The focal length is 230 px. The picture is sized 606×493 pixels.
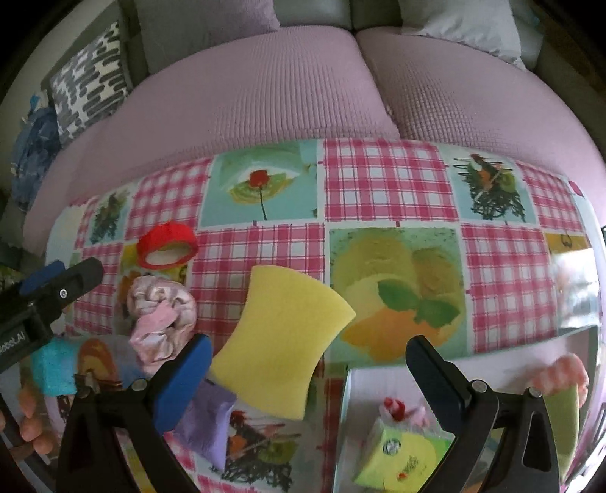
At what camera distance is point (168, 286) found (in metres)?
0.175

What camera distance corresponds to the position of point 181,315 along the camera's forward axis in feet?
0.563

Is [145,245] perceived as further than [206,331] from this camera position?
No

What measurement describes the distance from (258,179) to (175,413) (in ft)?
0.662

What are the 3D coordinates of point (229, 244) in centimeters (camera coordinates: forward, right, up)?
(19.8, -6.9, 2.0)

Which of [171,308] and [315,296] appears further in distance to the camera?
[171,308]

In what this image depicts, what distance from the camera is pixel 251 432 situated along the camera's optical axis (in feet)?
0.504

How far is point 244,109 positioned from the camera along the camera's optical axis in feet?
0.851

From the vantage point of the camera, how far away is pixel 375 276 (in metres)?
0.174

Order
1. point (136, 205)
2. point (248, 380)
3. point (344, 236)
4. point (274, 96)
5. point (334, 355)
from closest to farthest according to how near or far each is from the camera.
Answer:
point (248, 380)
point (334, 355)
point (344, 236)
point (136, 205)
point (274, 96)

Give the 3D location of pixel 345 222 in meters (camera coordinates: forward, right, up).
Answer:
(0.188, 0.031, 0.037)

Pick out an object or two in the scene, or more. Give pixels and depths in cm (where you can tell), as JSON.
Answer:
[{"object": "purple packet", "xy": [205, 425], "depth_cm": 14.0}, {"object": "green cloth", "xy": [566, 421]}, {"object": "teal box", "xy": [53, 366]}, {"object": "white tray", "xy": [383, 374], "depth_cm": 15.0}, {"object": "red tape roll", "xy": [167, 247], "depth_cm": 16.3}, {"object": "yellow sponge", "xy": [282, 339], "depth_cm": 14.2}]

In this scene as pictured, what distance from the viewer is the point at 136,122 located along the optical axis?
0.315 meters

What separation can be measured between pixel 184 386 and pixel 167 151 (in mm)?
329

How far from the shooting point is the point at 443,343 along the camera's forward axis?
6.01 inches

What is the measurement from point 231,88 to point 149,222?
25.3 centimetres

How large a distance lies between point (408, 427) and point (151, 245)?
0.728 feet

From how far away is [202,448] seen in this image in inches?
5.29
